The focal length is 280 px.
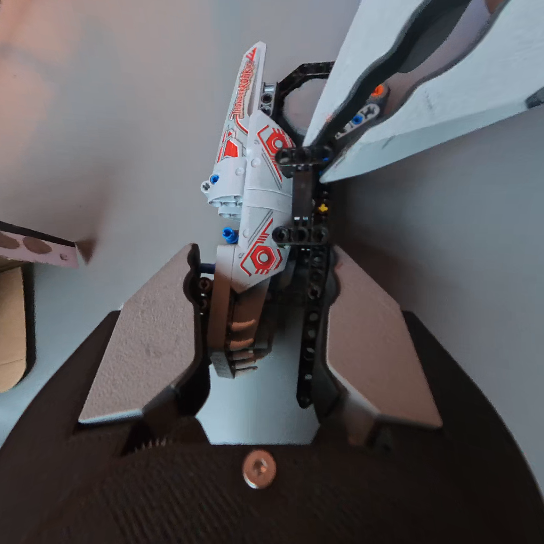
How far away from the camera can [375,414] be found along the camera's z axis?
63 millimetres

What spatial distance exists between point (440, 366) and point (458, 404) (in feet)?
0.034

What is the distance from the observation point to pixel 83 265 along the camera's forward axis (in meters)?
0.192

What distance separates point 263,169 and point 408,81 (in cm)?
13.3

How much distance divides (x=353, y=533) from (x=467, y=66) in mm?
116

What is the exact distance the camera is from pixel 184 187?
0.633 ft

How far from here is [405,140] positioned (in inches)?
3.88

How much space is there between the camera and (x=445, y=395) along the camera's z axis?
6.7 centimetres

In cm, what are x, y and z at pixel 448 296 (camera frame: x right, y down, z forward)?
(9.8, 1.3, 15.9)

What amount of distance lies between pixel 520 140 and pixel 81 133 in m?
0.297

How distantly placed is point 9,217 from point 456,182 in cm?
31.2

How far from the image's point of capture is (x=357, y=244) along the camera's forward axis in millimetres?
171

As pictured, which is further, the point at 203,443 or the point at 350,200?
the point at 350,200

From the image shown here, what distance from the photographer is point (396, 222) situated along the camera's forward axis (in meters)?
0.170

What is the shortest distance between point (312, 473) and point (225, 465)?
0.051ft

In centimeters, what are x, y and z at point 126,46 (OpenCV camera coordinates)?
(-11.7, -18.1, 22.1)

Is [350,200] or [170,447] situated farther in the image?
[350,200]

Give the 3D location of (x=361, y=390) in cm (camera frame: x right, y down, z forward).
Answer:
(2.1, 2.8, 6.8)

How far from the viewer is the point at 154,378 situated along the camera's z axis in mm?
68

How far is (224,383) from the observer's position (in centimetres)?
16.6
